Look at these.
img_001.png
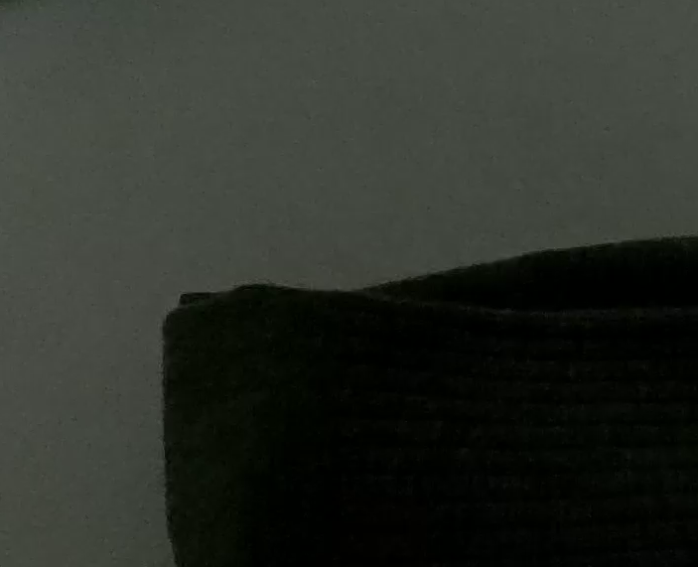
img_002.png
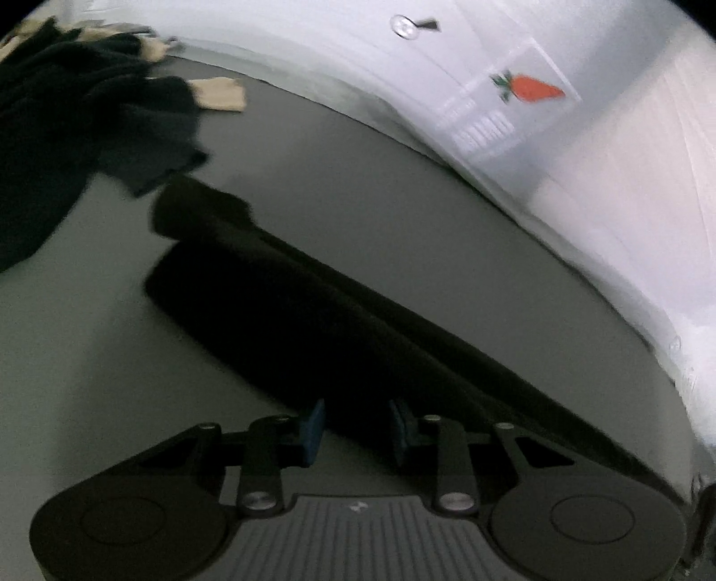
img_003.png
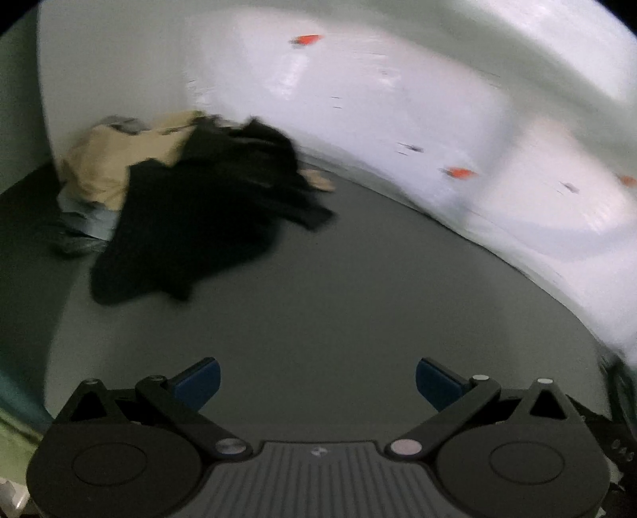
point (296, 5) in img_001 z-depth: 9.7 inches
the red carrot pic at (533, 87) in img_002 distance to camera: 8.8 inches
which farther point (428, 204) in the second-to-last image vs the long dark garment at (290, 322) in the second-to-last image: point (428, 204) in the second-to-last image
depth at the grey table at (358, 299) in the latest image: 18.1 inches
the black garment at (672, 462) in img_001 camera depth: 4.2 inches
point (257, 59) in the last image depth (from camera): 21.9 inches
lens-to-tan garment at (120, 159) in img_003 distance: 14.7 inches
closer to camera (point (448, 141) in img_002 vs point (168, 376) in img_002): point (168, 376) in img_002
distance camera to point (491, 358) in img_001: 4.7 inches
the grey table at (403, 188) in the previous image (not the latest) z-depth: 12.0 inches
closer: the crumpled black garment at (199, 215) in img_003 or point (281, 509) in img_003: point (281, 509) in img_003
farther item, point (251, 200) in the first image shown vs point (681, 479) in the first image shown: point (251, 200) in the first image shown
